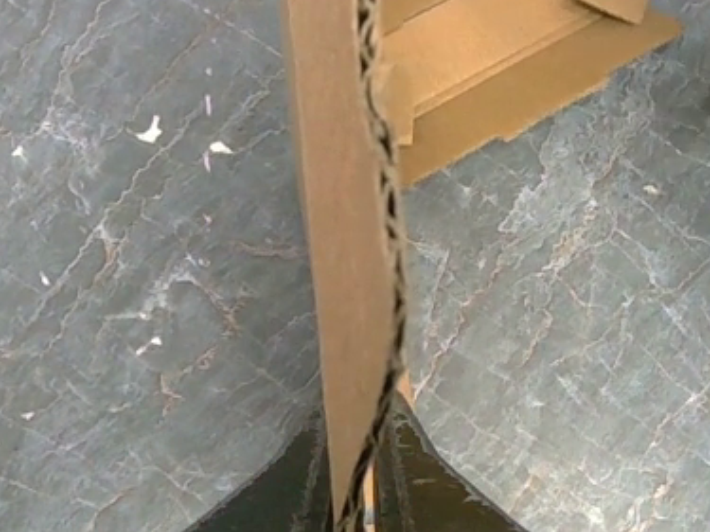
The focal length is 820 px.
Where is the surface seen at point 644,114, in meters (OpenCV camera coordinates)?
(0.109, -0.057, 0.309)

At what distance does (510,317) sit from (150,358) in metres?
0.12

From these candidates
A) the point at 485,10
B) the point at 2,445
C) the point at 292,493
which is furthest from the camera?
the point at 485,10

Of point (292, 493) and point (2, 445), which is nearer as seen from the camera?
point (292, 493)

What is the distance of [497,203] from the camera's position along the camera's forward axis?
296 millimetres

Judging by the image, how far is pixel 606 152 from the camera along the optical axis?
0.30 metres

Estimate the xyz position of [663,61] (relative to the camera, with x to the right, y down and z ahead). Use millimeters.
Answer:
(119, -78, 316)

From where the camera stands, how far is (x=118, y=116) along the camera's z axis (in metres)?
0.30

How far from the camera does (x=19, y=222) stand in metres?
0.28

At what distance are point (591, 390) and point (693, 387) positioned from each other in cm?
3.7

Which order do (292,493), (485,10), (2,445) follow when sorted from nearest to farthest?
(292,493), (2,445), (485,10)

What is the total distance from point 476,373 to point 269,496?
0.628ft

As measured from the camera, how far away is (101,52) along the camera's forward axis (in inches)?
11.88

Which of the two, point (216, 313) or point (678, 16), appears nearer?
point (216, 313)

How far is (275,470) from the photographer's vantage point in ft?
0.34

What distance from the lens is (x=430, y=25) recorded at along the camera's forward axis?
310 millimetres

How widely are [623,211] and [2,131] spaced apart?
0.22 meters

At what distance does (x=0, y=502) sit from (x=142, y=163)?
122 millimetres

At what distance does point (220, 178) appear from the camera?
292mm

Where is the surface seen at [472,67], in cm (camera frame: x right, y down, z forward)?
(4.4, -7.3, 30.7)

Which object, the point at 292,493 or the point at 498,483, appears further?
the point at 498,483

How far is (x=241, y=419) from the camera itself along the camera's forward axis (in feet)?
0.89

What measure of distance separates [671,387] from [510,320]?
6.1cm
